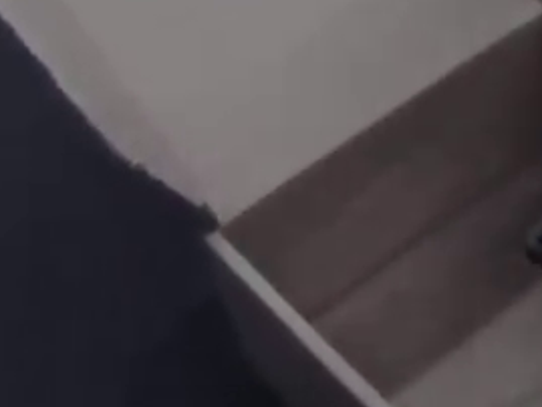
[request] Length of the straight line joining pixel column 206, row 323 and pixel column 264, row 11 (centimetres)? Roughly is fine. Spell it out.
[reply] fourteen centimetres
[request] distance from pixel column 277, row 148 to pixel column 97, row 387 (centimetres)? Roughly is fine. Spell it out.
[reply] fourteen centimetres
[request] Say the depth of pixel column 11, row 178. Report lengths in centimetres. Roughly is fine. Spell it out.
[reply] fifty-three centimetres
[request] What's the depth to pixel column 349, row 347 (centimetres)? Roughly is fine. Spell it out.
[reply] forty-five centimetres
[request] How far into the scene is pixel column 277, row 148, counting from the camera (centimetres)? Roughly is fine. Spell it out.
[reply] thirty-nine centimetres
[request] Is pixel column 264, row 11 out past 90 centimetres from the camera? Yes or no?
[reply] no
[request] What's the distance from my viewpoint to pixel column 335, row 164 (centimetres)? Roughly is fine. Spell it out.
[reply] forty centimetres
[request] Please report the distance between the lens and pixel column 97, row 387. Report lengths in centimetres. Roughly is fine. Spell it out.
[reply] forty-five centimetres
